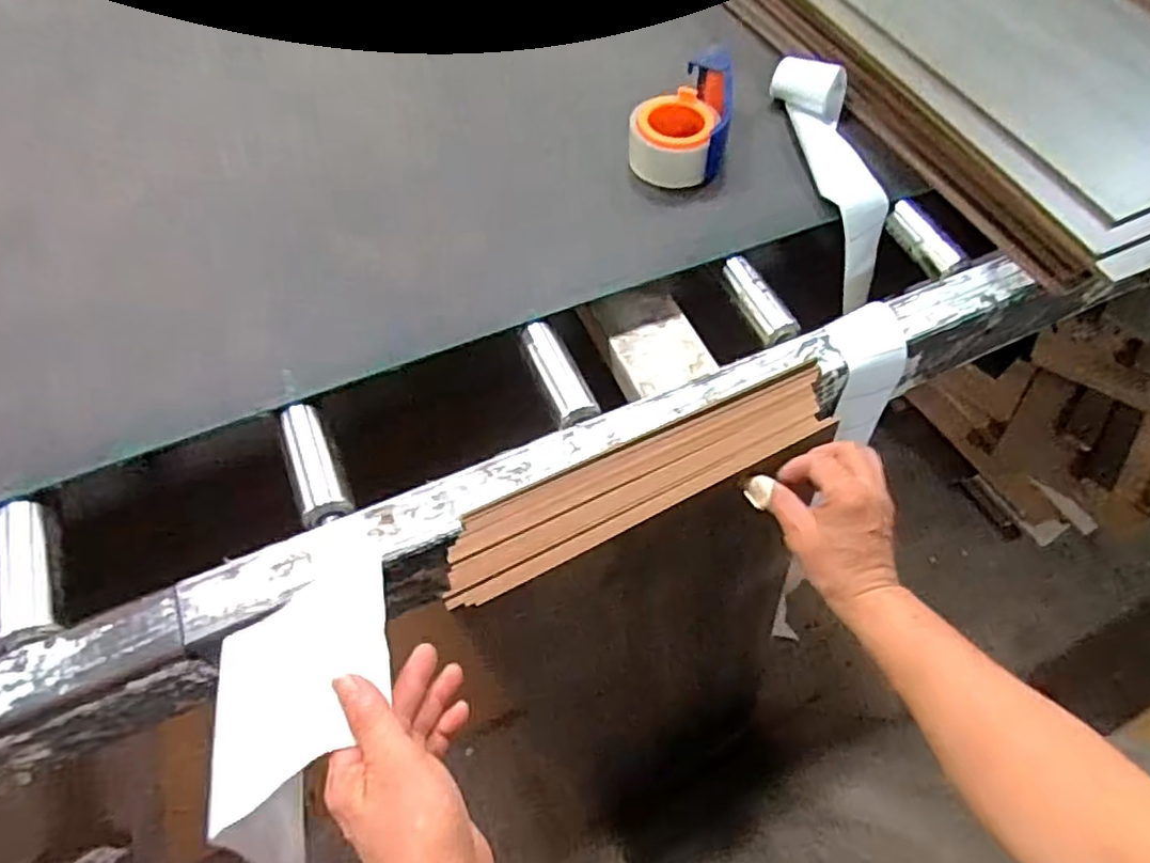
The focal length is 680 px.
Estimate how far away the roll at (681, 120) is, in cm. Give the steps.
Edges: (697, 57), (696, 187)
Real size: about 13.0 cm
Size in pixels = sqrt((697 - 696)^2 + (187 - 57)^2) = 130 px
Depth = focal length * real size / size in pixels = 680 * 13.0 / 130 = 68.0 cm
